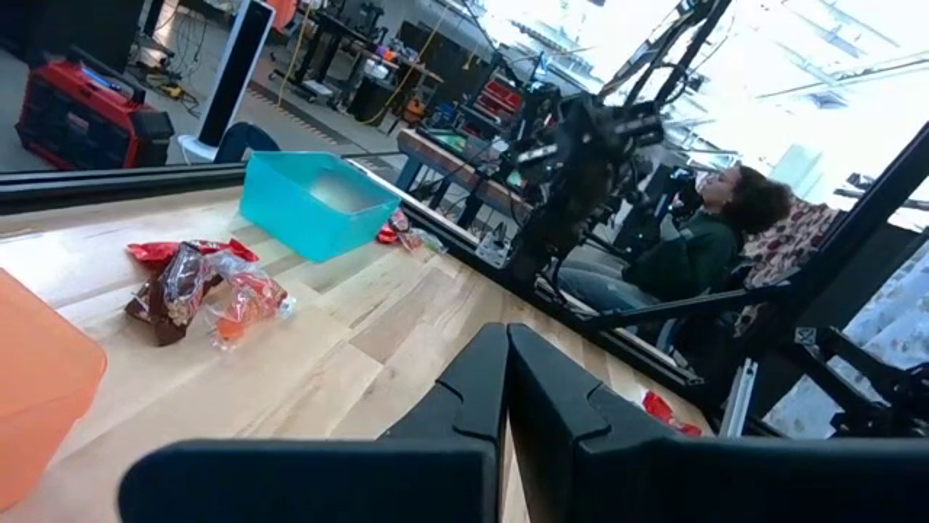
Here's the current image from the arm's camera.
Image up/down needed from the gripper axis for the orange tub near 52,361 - Down
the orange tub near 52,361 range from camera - 0.178 m
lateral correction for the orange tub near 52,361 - Left
